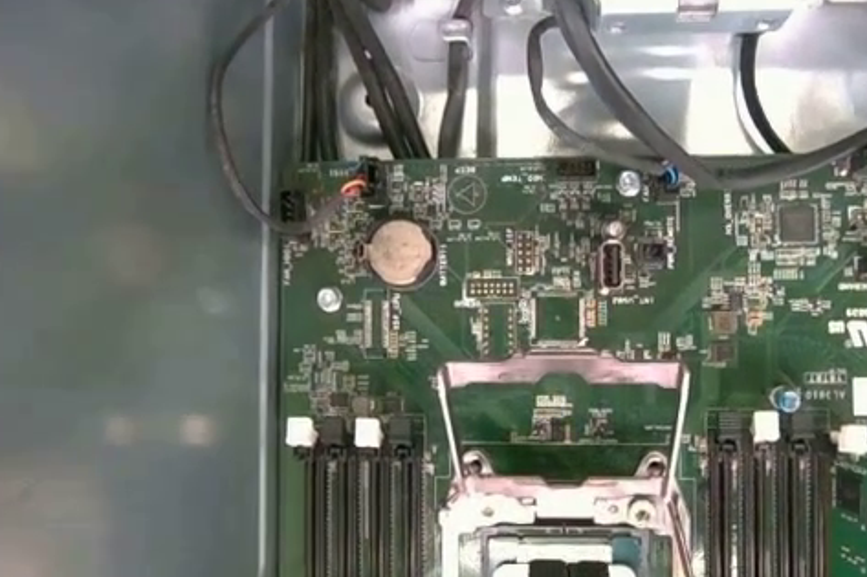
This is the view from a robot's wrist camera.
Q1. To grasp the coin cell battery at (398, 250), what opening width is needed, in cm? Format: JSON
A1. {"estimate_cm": 2.3}

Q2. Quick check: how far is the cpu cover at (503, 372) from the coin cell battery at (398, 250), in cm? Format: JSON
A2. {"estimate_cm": 5.0}

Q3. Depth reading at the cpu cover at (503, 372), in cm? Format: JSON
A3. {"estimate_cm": 22.4}

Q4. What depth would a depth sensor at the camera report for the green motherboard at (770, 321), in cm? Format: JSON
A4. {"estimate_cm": 22.3}

